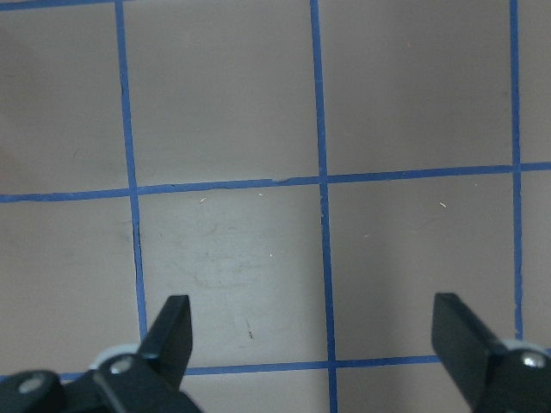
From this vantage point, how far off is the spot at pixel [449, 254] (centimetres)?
50.3 centimetres

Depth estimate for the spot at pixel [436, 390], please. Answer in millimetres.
514 millimetres

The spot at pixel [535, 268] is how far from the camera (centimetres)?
50.2 centimetres

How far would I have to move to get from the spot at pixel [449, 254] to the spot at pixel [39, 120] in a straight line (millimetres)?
539 millimetres

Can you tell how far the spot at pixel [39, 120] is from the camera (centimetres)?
50.0 centimetres

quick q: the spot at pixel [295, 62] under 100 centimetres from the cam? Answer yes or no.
yes

